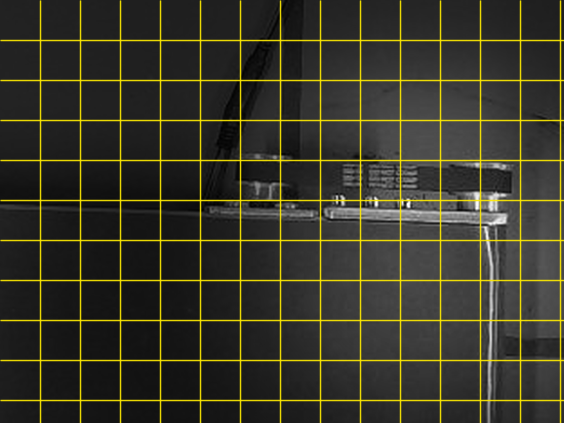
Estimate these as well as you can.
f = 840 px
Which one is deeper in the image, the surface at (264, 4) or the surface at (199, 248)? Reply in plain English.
The farther one is the surface at (264, 4).

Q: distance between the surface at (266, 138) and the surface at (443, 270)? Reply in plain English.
Roughly 116 millimeters.

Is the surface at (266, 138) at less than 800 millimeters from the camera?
yes

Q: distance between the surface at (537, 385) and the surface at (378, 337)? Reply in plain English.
That's roughly 117 millimeters.

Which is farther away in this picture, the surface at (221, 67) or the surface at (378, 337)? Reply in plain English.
I'd go with the surface at (221, 67).

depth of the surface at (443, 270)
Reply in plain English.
It's 370 millimeters away.

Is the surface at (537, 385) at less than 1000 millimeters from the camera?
yes

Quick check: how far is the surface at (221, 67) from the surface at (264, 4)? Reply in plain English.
The distance is about 40 millimeters.

